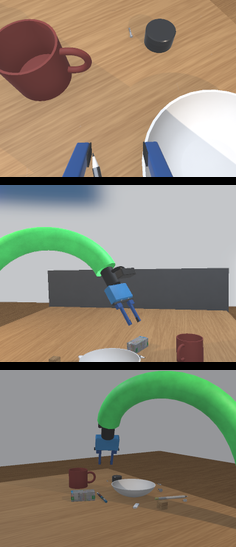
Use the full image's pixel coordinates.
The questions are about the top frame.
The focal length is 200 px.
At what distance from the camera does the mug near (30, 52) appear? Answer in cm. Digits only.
31.6
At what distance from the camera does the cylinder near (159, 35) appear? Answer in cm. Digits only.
30.7
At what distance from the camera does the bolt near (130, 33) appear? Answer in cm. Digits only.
34.5
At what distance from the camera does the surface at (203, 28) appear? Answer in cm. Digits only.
35.1
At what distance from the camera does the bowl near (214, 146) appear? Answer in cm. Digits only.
26.1
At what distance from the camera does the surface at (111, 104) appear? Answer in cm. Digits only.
29.4
